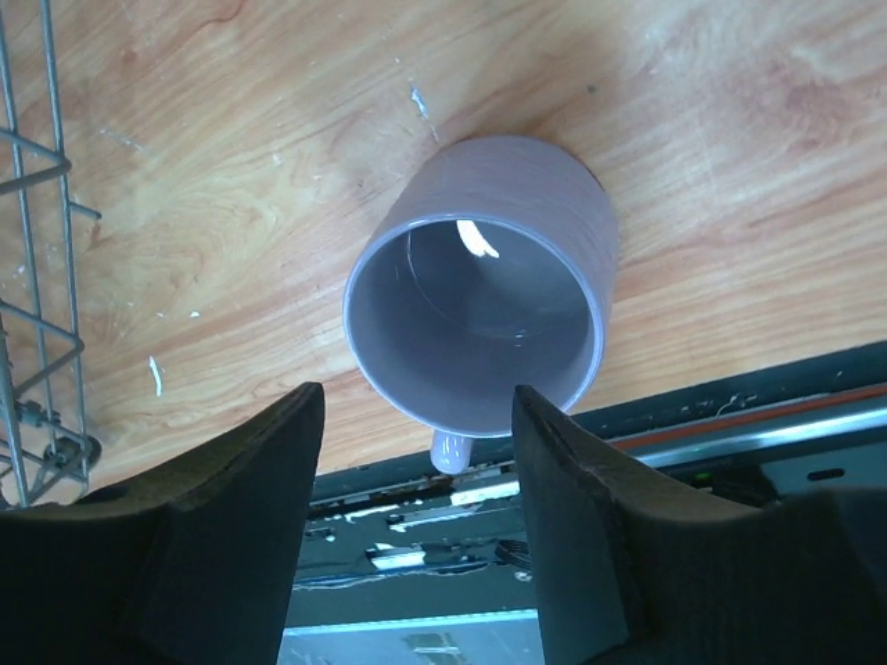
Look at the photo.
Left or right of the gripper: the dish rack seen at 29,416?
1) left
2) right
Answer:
1)
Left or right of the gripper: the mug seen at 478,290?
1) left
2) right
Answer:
2)
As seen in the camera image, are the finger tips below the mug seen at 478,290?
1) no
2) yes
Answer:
2)
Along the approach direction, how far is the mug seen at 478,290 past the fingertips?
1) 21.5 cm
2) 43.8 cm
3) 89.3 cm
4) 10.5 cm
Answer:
4)
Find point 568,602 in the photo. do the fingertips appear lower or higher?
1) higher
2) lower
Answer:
1)
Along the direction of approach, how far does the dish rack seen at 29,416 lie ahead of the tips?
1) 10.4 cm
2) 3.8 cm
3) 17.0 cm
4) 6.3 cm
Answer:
1)
